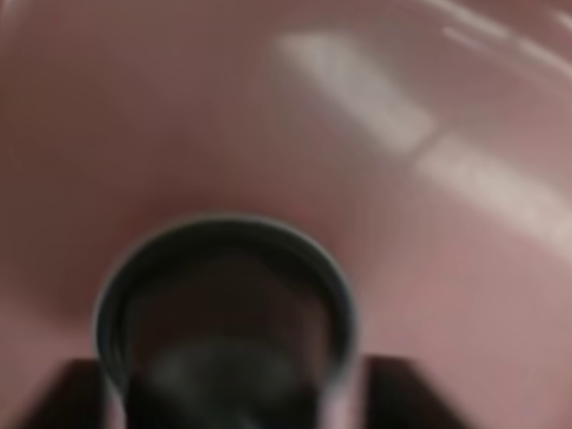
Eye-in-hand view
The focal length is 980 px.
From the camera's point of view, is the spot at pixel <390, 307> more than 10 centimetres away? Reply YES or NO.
YES

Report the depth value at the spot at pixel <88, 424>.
It's about 11.1 centimetres away.

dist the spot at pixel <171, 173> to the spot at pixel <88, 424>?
About 4.1 centimetres.

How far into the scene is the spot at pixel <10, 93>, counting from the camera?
Looks like 13.3 centimetres.

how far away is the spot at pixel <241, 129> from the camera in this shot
It's about 13.8 centimetres away.

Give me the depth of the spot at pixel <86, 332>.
That's 14.2 centimetres.

